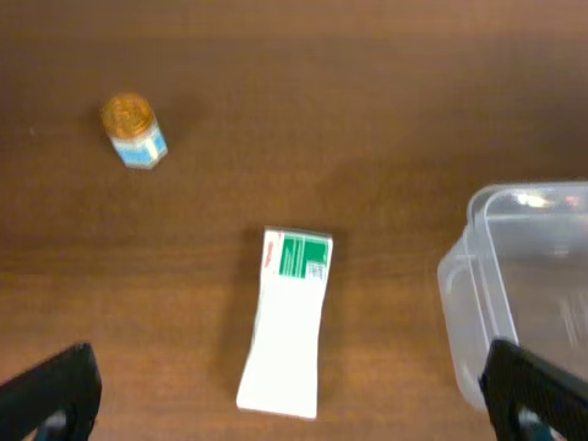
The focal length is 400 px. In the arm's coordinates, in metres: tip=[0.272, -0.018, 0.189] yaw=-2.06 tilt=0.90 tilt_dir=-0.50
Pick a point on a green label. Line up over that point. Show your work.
Green label: at (306, 250)
Spot straight below the gripper: (291, 391)
Error right in the image ~ 0.010 m
Error up in the image ~ 0.096 m
Image right, in the arm's axes = (cos(yaw), sin(yaw)) = (cos(-2.06), sin(-2.06)) = (-0.470, -0.883)
Image up, in the arm's axes = (-sin(yaw), cos(yaw)) = (0.883, -0.470)
Move = error right * image right + error up * image up = 0.010 * (-0.470, -0.883) + 0.096 * (0.883, -0.470) = (0.080, -0.054) m
Goal = tip + move = (0.272, -0.018) + (0.080, -0.054) = (0.352, -0.072) m
Distance to move = sqrt(0.080**2 + (-0.054)**2) = 0.097 m
Lined up already (within 0.02 m)? 0.097 >= 0.02, so no
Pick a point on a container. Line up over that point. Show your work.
Container: at (126, 112)
Spot straight below the gripper: (291, 391)
Error right in the image ~ -0.134 m
Error up in the image ~ 0.203 m
Image right, in the arm's axes = (cos(yaw), sin(yaw)) = (cos(-2.06), sin(-2.06)) = (-0.470, -0.883)
Image up, in the arm's axes = (-sin(yaw), cos(yaw)) = (0.883, -0.470)
Move = error right * image right + error up * image up = -0.134 * (-0.470, -0.883) + 0.203 * (0.883, -0.470) = (0.242, 0.023) m
Goal = tip + move = (0.272, -0.018) + (0.242, 0.023) = (0.514, 0.005) m
Distance to move = sqrt(0.242**2 + 0.023**2) = 0.243 m
Lined up already (within 0.02 m)? 0.243 >= 0.02, so no
